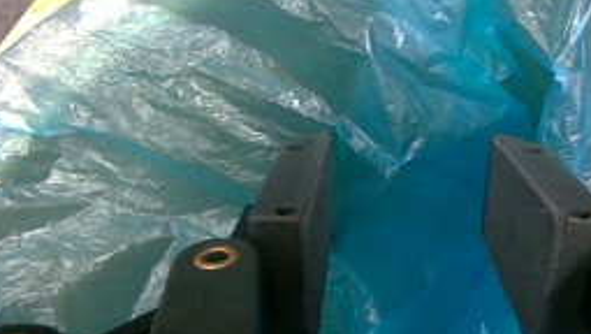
How much distance separates the camera from the bag at (x=221, y=66), in millimetres?
126 millimeters
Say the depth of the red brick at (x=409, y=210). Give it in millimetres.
no red brick visible
